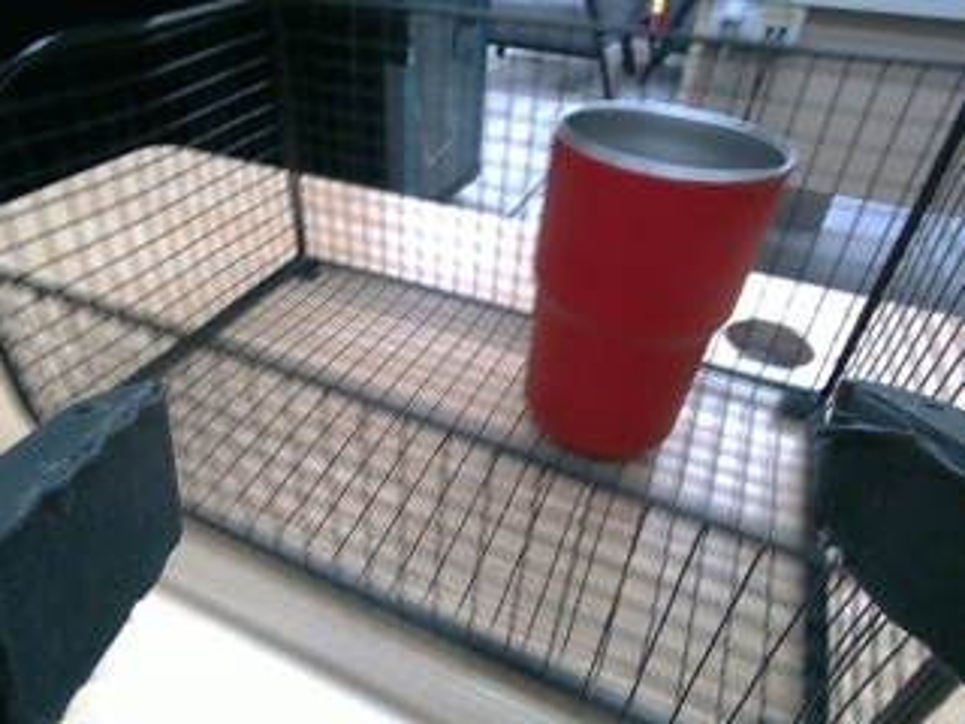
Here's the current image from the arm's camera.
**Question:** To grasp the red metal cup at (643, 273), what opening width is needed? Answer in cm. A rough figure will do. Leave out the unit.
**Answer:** 8

